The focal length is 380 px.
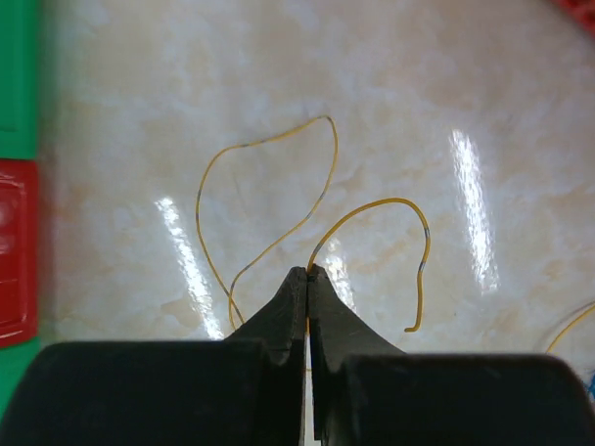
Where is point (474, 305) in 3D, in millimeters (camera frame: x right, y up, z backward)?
(128, -60, -271)

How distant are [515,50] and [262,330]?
24.3cm

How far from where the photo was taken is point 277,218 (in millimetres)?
263

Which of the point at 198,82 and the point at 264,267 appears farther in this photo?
the point at 264,267

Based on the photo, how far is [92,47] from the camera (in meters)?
0.243

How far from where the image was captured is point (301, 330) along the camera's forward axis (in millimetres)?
87

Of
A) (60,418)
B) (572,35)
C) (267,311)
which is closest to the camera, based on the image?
(60,418)

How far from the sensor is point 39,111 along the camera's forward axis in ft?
0.827

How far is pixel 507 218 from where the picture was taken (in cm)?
25.6

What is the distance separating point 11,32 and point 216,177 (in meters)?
0.133

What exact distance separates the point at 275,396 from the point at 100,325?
0.283 meters

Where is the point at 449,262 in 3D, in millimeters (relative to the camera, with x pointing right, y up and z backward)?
(107, -28, -265)

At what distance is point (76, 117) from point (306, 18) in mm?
162

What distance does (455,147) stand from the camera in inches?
9.72

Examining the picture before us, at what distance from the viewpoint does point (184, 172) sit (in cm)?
25.8

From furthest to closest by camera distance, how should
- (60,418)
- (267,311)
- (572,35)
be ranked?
(572,35), (267,311), (60,418)

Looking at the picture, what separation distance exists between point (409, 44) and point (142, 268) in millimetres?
233

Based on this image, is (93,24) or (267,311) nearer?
(267,311)

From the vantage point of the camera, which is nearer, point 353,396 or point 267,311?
point 353,396

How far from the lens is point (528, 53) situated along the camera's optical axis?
232 millimetres

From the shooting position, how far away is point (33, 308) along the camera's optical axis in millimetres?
256

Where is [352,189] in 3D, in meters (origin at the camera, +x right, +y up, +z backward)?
(0.037, 0.022, -0.256)

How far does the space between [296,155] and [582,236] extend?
0.205m
